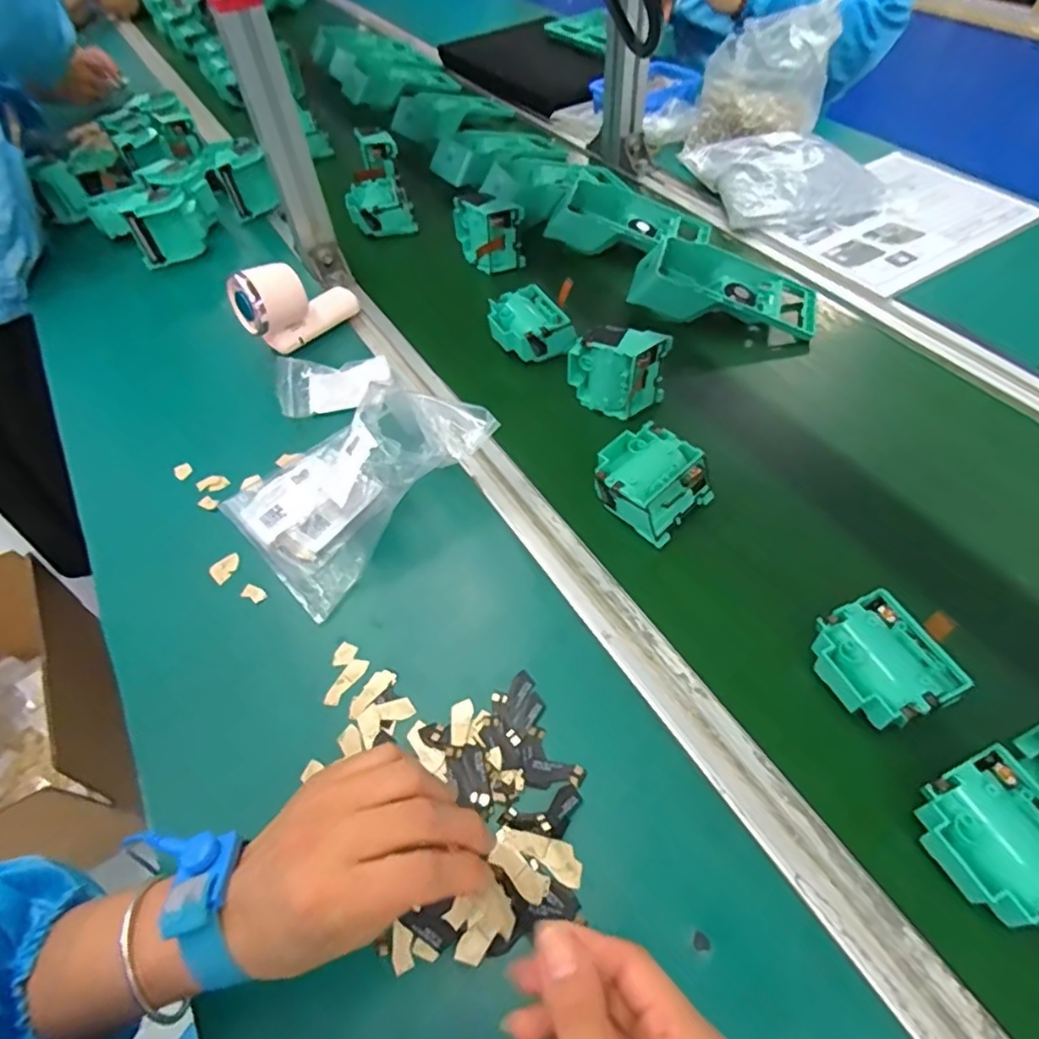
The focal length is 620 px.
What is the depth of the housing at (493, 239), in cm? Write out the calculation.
Opposite edges: (488, 196), (488, 275)
Real size ≈ 9.1 cm
Size in the image = 275 - 196 = 79 px
Depth = focal length × real size / size in the image = 620 × 9.1 / 79 = 71.4 cm
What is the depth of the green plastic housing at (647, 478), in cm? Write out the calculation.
Opposite edges: (606, 445), (680, 524)
Real size ≈ 8.6 cm
Size in the image = √((680 - 606)² + (524 - 445)²) = 108 px
Depth = focal length × real size / size in the image = 620 × 8.6 / 108 = 49.4 cm
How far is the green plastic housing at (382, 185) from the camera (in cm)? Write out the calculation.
Opposite edges: (359, 128), (387, 237)
Real size ≈ 14.8 cm
Size in the image = √((387 - 359)² + (237 - 128)²) = 113 px
Depth = focal length × real size / size in the image = 620 × 14.8 / 113 = 81.2 cm
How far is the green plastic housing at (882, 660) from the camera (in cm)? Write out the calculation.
Opposite edges: (834, 609), (929, 714)
Real size ≈ 8.9 cm
Size in the image = √((929 - 834)² + (714 - 609)²) = 142 px
Depth = focal length × real size / size in the image = 620 × 8.9 / 142 = 38.9 cm
